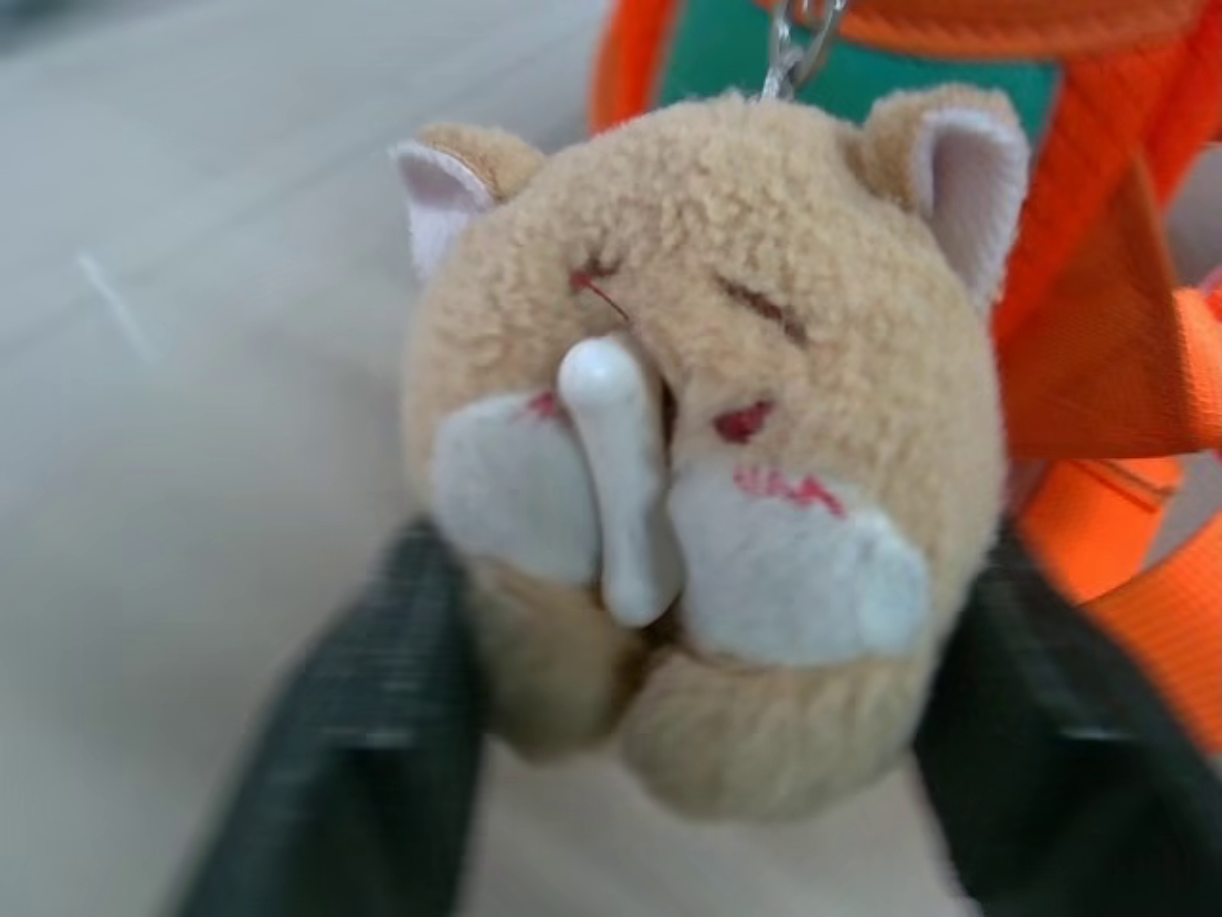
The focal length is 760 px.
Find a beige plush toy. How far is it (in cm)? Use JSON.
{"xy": [705, 438], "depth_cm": 6.7}
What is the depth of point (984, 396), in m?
0.07
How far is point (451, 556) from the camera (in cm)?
7.6
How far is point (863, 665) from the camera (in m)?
0.07
